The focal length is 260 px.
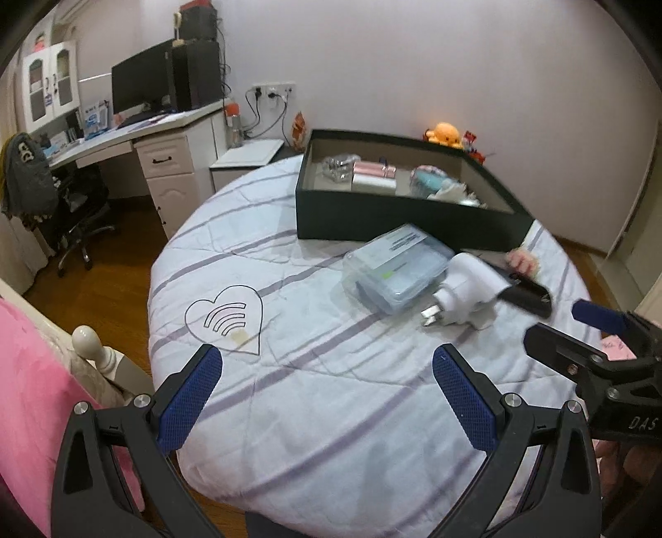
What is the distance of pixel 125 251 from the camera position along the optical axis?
1.264m

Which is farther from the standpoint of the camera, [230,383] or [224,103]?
[224,103]

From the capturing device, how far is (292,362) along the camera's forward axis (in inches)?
6.38

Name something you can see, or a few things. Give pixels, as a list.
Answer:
- clear plastic case [397,269]

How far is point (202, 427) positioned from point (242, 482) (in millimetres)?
43

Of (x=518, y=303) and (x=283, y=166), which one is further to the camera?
(x=283, y=166)

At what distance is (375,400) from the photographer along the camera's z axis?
14.5cm

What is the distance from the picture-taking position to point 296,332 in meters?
0.179

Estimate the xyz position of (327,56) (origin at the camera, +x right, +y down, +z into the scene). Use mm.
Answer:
(15, -1132, 975)

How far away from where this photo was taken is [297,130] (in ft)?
3.967

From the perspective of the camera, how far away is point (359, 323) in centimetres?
18.7

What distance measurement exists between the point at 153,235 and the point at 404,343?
67.45 inches

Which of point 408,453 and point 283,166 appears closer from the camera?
point 408,453

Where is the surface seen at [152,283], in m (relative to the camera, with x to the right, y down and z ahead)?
(-0.170, 0.010, 0.210)

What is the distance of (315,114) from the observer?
1.224 m

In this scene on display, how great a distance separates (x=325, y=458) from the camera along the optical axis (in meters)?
0.118

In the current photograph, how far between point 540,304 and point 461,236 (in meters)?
0.115

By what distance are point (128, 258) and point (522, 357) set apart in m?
1.749
